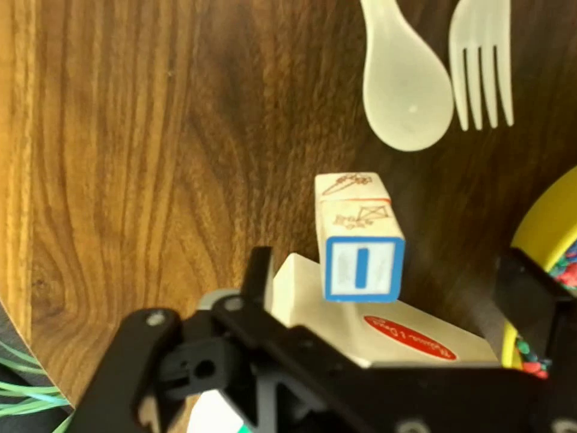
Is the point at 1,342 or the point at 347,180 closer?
the point at 347,180

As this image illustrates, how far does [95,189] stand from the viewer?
0.212 m

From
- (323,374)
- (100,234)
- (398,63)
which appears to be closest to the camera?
(323,374)

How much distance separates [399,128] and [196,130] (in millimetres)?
90

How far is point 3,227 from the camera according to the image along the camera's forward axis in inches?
8.70

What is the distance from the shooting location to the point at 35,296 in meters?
0.240

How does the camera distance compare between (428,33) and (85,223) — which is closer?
(428,33)

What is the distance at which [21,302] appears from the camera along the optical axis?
0.242m

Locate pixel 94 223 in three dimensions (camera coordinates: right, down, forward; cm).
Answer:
(-9.6, 0.3, 22.0)

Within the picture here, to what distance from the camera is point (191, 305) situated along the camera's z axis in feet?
0.802

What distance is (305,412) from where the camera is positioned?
0.277 feet

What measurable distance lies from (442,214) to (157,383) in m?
0.167

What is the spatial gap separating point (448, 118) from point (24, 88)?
18.2 centimetres

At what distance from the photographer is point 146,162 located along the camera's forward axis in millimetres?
206

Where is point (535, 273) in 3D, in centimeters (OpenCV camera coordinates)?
(7.8, 1.8, 13.6)

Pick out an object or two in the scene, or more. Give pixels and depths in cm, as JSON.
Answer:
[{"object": "fork", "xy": [480, 60], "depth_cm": 18.4}, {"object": "wooden box", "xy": [406, 328], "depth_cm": 21.8}, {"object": "spoon", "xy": [409, 102], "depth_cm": 18.8}]

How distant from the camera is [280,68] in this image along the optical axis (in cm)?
18.8

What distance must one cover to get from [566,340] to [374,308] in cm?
12.8
